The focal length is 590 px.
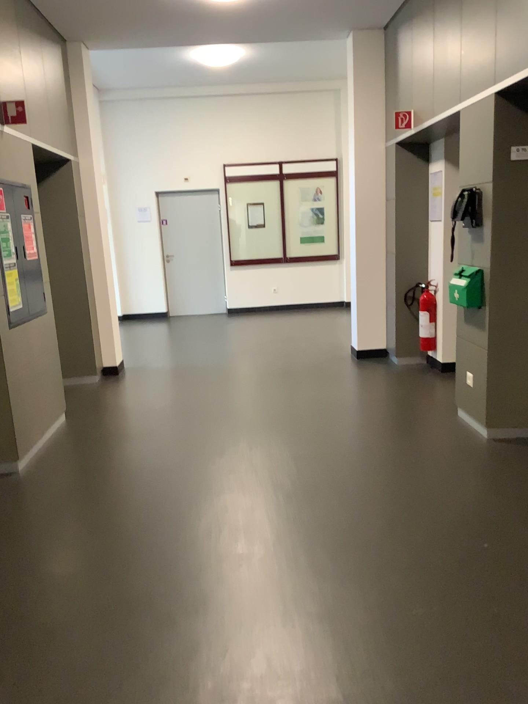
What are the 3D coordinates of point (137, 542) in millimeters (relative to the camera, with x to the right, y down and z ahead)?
(-595, 894, 2727)

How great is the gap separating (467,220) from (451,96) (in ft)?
2.78

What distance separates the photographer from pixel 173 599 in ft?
7.55

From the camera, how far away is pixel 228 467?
3514 millimetres

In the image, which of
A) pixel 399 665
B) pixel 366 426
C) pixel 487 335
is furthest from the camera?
pixel 366 426

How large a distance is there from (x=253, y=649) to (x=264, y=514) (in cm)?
94

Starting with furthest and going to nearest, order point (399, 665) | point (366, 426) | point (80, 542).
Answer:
point (366, 426) > point (80, 542) > point (399, 665)

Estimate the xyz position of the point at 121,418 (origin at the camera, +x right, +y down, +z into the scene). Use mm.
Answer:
(-1122, 530, 4555)

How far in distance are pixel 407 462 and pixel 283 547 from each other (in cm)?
117

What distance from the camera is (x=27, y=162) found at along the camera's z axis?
3904mm

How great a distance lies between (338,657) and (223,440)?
2.13 m

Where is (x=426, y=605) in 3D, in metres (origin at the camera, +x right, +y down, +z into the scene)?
(0.61, 0.96, 2.20)

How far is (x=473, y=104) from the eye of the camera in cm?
352

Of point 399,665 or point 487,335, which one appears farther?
point 487,335

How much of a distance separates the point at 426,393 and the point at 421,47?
2.69m

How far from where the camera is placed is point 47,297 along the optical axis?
4184mm

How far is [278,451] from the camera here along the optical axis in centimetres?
375

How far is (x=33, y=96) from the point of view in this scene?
169 inches

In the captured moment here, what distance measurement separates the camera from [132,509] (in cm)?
305

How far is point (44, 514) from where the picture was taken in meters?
3.06

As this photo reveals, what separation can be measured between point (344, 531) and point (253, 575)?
53 centimetres

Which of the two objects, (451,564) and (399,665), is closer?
(399,665)

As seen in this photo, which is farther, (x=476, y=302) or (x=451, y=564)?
(x=476, y=302)
